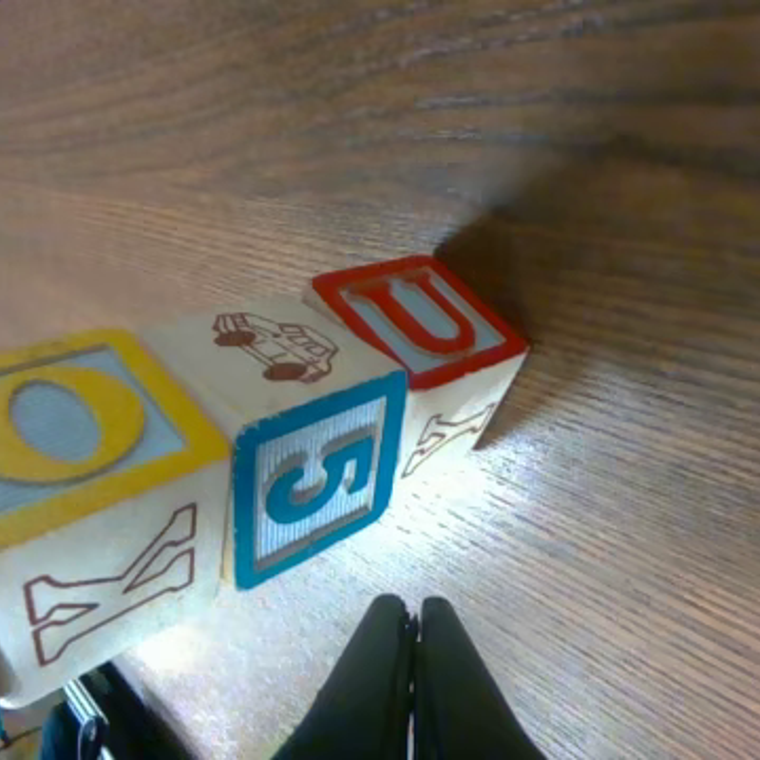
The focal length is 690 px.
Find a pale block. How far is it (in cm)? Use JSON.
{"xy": [294, 383], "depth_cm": 9.4}
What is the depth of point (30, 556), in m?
0.069
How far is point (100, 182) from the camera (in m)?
0.246
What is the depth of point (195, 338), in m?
0.099
